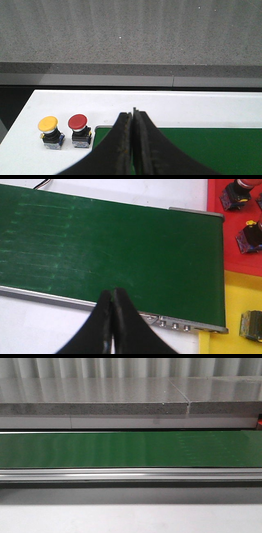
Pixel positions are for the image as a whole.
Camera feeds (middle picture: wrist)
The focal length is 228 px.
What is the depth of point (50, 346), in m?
0.316
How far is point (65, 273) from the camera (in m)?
0.287
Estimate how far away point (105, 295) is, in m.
0.104
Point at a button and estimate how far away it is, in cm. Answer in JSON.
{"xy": [252, 325], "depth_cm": 29.8}
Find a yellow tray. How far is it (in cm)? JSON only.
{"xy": [234, 315], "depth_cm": 33.2}
